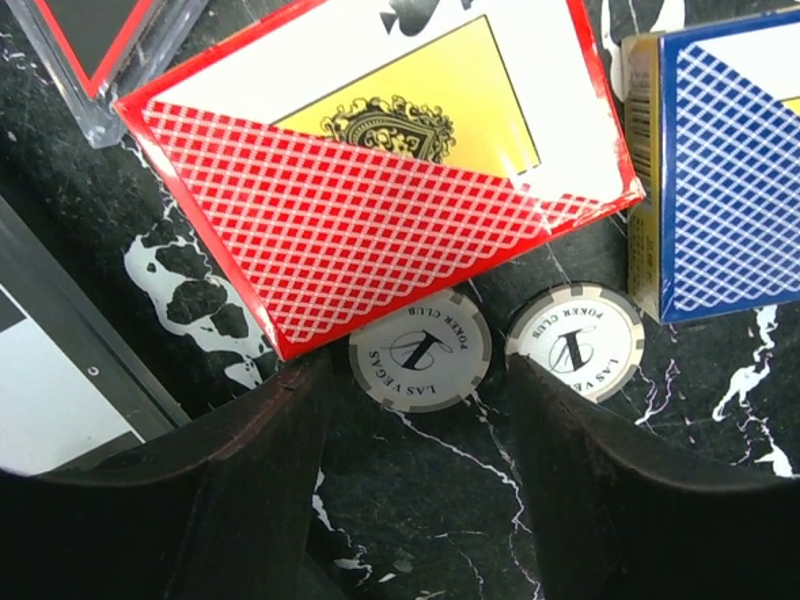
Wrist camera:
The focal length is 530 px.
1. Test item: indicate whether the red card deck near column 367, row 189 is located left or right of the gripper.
Left.
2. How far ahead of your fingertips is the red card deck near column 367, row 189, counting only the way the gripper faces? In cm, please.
Approx. 0.8 centimeters.
